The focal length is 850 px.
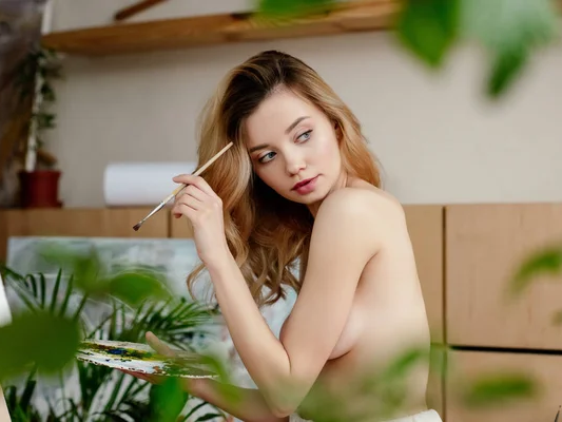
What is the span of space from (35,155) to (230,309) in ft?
7.72

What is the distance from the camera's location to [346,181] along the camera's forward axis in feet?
4.69

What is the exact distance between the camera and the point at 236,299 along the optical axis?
3.62 feet

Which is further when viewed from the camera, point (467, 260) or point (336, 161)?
point (467, 260)

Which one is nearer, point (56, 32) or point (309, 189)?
point (309, 189)

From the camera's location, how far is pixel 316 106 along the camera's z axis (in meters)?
1.38

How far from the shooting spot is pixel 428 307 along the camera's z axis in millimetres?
2438

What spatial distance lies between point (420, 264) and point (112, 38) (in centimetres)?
138

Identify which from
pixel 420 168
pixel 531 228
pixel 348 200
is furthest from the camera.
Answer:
pixel 420 168

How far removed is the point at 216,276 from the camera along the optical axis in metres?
1.12

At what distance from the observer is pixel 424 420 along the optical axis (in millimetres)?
1244

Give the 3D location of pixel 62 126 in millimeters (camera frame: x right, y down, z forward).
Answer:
(-840, -327, 3283)

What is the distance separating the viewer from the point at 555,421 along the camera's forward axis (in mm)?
2131

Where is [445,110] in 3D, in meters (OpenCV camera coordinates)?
(0.53, -0.32, 2.72)

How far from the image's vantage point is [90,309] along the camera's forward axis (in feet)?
9.04

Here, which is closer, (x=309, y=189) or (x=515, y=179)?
(x=309, y=189)

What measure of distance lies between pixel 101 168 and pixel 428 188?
125cm

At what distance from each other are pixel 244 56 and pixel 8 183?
1.01 meters

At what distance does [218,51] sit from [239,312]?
2090mm

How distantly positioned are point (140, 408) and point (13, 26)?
169cm

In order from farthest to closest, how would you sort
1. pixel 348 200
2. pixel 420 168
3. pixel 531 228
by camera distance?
pixel 420 168
pixel 531 228
pixel 348 200

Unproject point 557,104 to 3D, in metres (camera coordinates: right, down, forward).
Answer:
(0.84, -0.32, 2.60)

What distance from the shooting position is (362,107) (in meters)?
2.83
